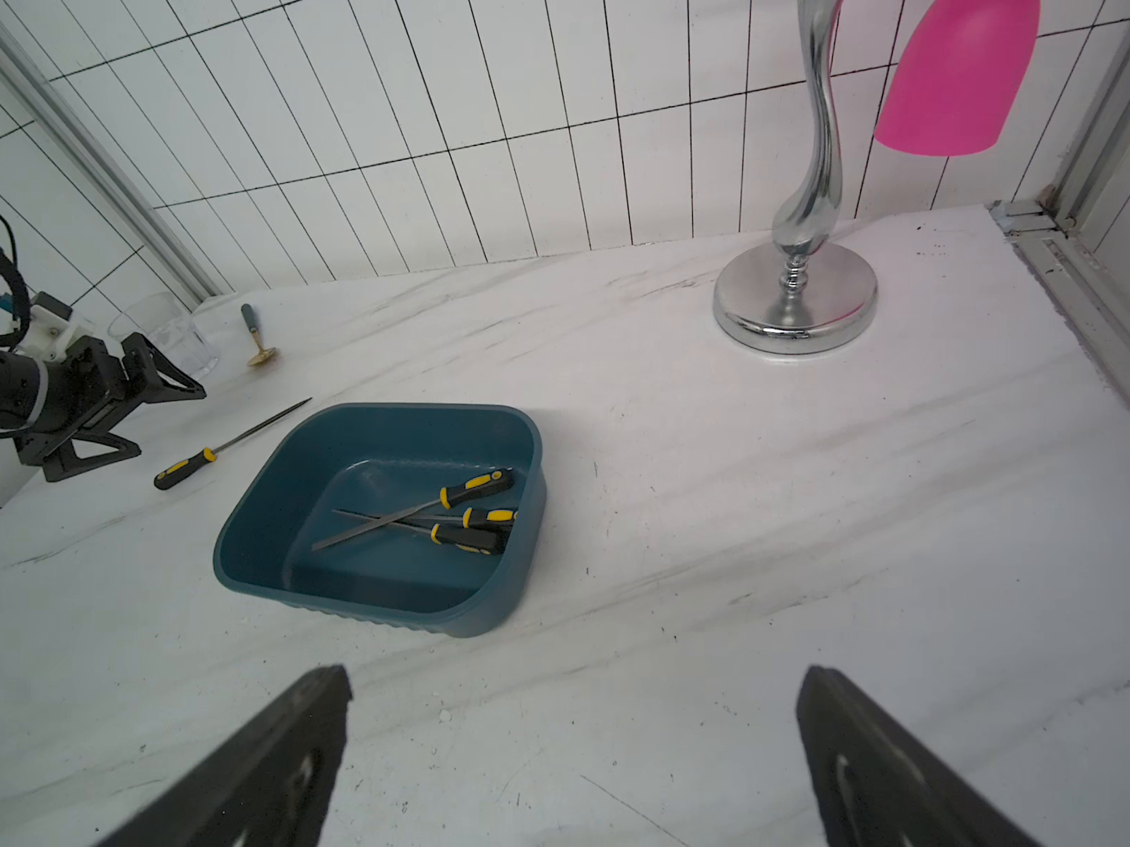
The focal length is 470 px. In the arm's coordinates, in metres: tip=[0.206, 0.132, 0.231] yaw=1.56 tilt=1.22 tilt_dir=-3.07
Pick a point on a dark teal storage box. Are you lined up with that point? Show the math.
Dark teal storage box: pixel (368, 457)
Where the gripper would land, going straight down: (661, 823)
Error right in the picture ≈ -0.249 m
Error up in the picture ≈ 0.259 m
Picture right, in the arm's axes = (cos(yaw), sin(yaw)) = (cos(1.56), sin(1.56)) = (0.011, 1.000)
Picture up, in the arm's axes = (-sin(yaw), cos(yaw)) = (-1.000, 0.011)
Move = error right · picture right + error up · picture up = -0.249 · (0.011, 1.000) + 0.259 · (-1.000, 0.011) = (-0.262, -0.246) m
Goal = tip + move = (0.206, 0.132) + (-0.262, -0.246) = (-0.056, -0.114) m
Length of the move = √((-0.262)² + (-0.246)²) = 0.359 m
Lined up (within 0.02 m)? 0.359 ≥ 0.02, so no
